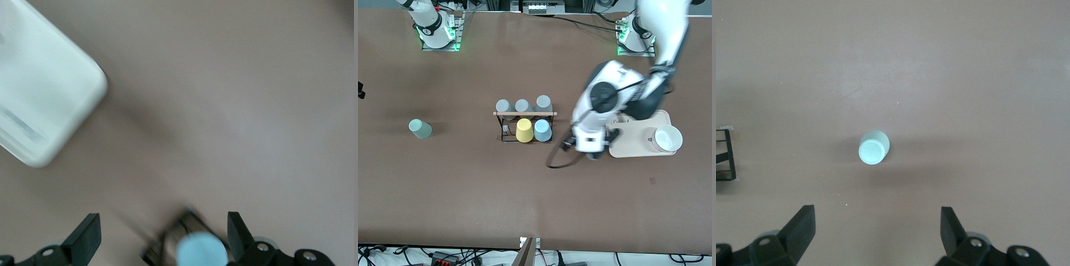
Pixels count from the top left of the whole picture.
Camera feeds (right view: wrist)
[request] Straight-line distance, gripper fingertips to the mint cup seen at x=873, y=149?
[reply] About 300 mm.
